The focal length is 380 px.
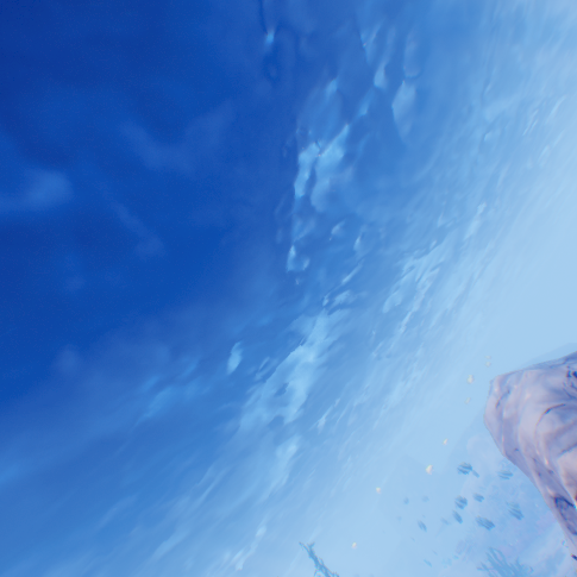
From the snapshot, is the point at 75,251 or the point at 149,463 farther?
the point at 149,463

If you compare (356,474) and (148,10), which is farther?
(356,474)

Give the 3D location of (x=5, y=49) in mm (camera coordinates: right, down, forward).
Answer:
(-3991, -3336, 5735)

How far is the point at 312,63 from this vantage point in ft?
32.4

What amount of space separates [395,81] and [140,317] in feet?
34.9

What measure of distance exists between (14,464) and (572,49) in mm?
33777

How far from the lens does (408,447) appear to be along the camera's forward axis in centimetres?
6172

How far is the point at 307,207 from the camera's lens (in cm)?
1235

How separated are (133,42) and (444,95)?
41.3 ft

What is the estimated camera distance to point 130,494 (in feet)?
40.8

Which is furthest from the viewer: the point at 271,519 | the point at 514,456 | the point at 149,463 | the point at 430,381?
the point at 430,381

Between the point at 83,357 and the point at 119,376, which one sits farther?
the point at 119,376

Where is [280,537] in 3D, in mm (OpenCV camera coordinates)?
(-665, 20189, 29215)

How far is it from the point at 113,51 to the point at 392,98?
915 cm

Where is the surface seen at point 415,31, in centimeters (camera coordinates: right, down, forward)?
(390, -778, 1228)

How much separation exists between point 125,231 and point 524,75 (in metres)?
22.0

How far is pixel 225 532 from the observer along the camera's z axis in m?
20.2

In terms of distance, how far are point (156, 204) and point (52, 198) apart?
2010 mm

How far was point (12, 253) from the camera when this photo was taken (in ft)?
22.5

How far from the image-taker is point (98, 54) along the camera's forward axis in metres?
6.56

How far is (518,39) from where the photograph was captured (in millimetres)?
17855

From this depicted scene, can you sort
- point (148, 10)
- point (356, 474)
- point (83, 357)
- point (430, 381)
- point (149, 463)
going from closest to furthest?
1. point (148, 10)
2. point (83, 357)
3. point (149, 463)
4. point (356, 474)
5. point (430, 381)

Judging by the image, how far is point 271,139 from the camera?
10027mm
